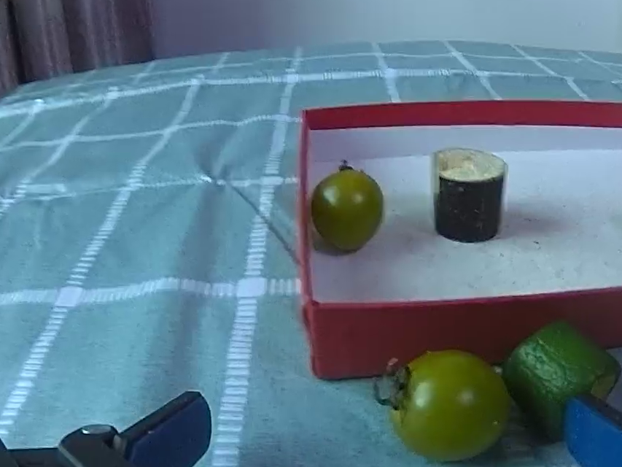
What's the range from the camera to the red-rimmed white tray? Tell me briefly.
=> I'd estimate 24.8 cm.
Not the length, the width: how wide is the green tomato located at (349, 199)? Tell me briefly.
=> roughly 3.4 cm
